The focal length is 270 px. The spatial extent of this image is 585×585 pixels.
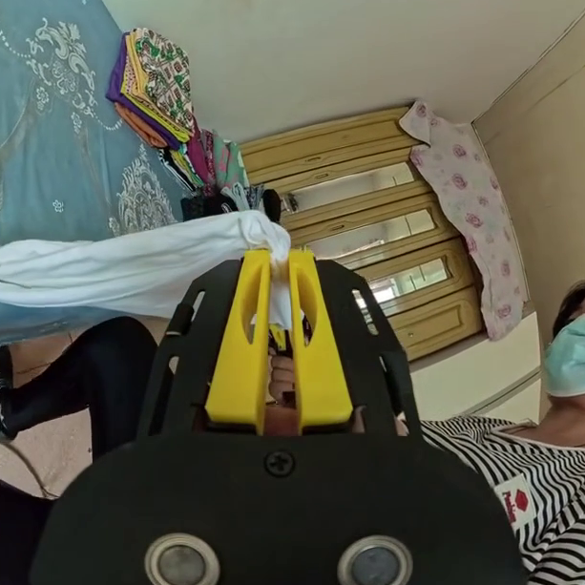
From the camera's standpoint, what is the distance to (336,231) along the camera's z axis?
1613 mm

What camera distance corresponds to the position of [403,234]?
1.612 m

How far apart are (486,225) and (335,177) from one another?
105.7 centimetres

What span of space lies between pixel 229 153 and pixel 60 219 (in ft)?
3.364

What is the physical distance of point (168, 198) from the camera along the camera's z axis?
78.7 centimetres

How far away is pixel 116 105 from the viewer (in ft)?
1.606

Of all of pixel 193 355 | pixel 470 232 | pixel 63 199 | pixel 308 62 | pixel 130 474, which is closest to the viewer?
pixel 130 474

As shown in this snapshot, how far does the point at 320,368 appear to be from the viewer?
0.249 feet

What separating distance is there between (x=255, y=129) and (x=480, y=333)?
6.596ft

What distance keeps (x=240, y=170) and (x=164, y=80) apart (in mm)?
870

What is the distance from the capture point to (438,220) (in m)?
1.596

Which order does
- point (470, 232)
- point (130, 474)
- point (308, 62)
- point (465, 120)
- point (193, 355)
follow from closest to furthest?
point (130, 474)
point (193, 355)
point (308, 62)
point (470, 232)
point (465, 120)

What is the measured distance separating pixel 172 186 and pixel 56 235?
0.614m

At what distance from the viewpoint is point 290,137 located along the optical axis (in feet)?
5.055

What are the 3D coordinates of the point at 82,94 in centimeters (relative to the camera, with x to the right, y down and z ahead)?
(-45.4, -41.1, 35.8)

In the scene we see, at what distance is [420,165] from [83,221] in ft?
5.948

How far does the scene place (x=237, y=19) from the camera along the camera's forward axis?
63.7 cm

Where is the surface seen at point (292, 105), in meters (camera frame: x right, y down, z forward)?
(0.010, -1.077, 1.312)

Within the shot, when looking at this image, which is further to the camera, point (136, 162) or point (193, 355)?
point (136, 162)

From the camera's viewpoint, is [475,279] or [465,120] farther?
[465,120]

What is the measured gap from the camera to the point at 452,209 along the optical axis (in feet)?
4.906

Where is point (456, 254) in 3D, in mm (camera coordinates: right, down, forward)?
(1116, -231, 1614)

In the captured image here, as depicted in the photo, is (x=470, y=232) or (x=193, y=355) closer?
(x=193, y=355)
